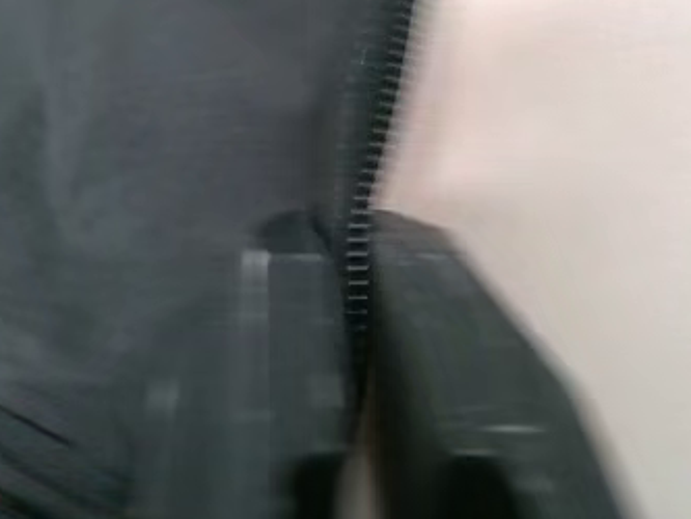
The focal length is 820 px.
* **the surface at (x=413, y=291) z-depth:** 7 cm.
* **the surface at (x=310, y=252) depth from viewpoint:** 8 cm.
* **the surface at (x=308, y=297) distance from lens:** 7 cm.
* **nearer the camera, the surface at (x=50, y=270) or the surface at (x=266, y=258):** The surface at (x=266, y=258).
